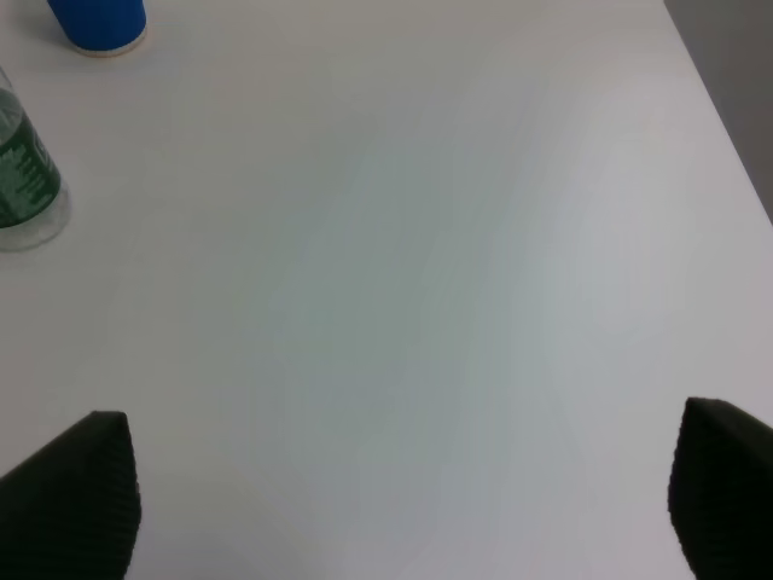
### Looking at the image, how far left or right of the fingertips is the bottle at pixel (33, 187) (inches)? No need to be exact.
left 7

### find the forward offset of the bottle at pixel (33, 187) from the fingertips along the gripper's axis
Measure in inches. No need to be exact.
11

